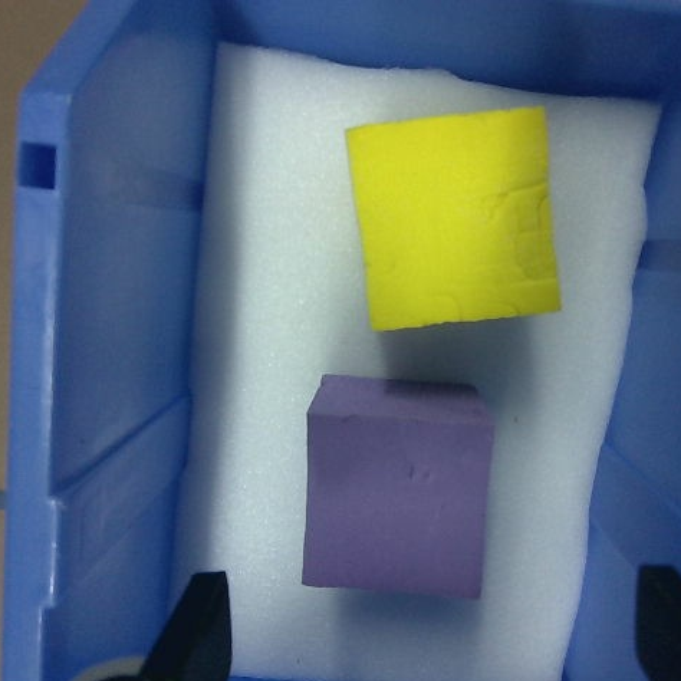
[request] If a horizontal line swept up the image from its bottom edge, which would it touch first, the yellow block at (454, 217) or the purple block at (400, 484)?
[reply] the purple block
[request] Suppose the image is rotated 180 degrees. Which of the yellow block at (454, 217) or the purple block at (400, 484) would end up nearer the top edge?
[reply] the purple block
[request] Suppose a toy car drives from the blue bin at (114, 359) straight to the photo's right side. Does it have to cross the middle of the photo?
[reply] yes
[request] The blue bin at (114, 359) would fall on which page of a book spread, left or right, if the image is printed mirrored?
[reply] right
